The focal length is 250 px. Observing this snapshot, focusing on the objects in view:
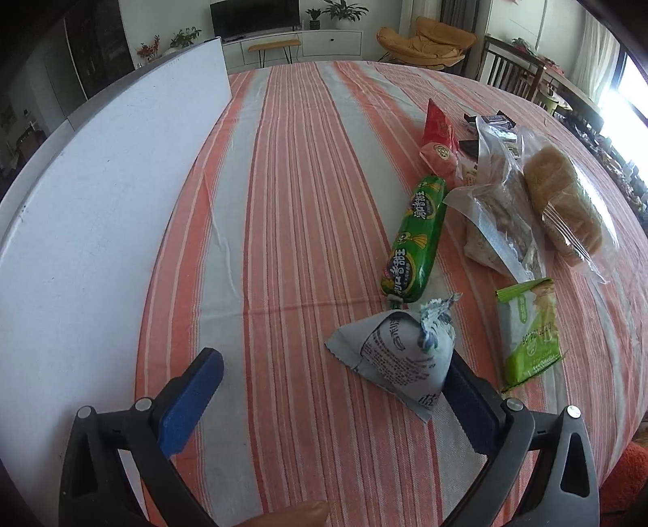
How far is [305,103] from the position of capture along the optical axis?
0.778ft

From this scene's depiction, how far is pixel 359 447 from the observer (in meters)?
0.09

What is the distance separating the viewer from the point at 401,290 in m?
0.12

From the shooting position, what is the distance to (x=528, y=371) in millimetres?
91

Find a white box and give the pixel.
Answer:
[101,211]

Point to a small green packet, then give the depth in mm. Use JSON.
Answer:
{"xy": [529, 333], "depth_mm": 94}

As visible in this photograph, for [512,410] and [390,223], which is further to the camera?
[390,223]

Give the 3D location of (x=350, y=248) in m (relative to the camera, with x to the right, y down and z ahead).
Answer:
(0.013, -0.017, 0.140)

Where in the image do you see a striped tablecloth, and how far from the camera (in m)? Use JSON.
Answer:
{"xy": [292, 227], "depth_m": 0.147}

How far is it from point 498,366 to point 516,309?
0.110 ft

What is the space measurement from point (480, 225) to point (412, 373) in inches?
3.08

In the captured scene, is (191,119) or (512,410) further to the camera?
(191,119)

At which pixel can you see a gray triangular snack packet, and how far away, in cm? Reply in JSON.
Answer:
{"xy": [399, 357], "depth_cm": 8.5}

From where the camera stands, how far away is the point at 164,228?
14.7 centimetres

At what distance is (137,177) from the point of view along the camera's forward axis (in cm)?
10.9

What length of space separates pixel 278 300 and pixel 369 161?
129 mm

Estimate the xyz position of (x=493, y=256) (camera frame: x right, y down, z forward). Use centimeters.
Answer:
(9.2, -1.2, 11.6)

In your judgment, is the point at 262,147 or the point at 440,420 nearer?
the point at 440,420

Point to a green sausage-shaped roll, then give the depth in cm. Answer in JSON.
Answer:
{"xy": [415, 235], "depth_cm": 11.9}

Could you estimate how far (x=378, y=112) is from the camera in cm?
22.7

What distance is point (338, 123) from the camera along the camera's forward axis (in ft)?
0.69

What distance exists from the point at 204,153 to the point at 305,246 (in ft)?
0.50

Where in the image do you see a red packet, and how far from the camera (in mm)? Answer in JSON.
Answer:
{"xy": [440, 142], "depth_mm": 157}
